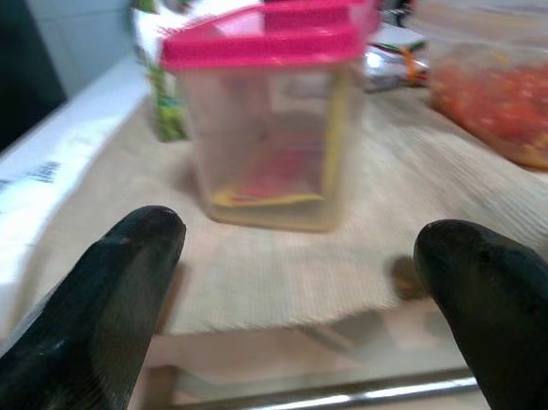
The 3D distance between the spot at pixel (134, 281) and the spot at pixel (5, 265) comes to 4.0 in.
Between the spot at pixel (88, 166) and the spot at pixel (544, 211), the greater distance from the camera belongs to the spot at pixel (88, 166).
Weighing the spot at pixel (298, 57) against the spot at pixel (495, 378) for camera distance, the nearer is the spot at pixel (495, 378).
